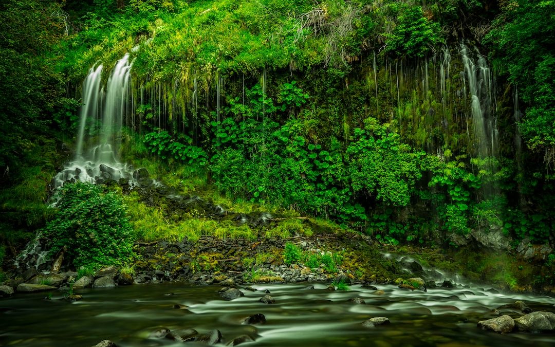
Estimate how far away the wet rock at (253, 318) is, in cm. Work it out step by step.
Endpoints: (243, 320), (266, 319)
True size ≈ 31.9 cm
Size in the image = √((266 - 243)² + (320 - 319)²) = 23 px
Focal length ≈ 330 px
Distance from the camera = focal length × true size / size in the image = 330 × 31.9 / 23 = 457.7 cm
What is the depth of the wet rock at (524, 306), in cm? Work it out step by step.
Endpoints: (516, 300), (529, 312)
True size ≈ 27.2 cm
Size in the image = √((529 - 516)² + (312 - 300)²) = 18 px
Distance from the camera = focal length × true size / size in the image = 330 × 27.2 / 18 = 498.7 cm
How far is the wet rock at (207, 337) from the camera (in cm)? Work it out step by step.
Endpoints: (196, 341), (221, 333)
True size ≈ 31.2 cm
Size in the image = √((221 - 196)² + (341 - 333)²) = 26 px
Distance from the camera = focal length × true size / size in the image = 330 × 31.2 / 26 = 396.0 cm
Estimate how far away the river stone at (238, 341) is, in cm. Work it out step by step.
Endpoints: (226, 344), (252, 337)
True size ≈ 31.1 cm
Size in the image = √((252 - 226)² + (344 - 337)²) = 27 px
Distance from the camera = focal length × true size / size in the image = 330 × 31.1 / 27 = 380.1 cm
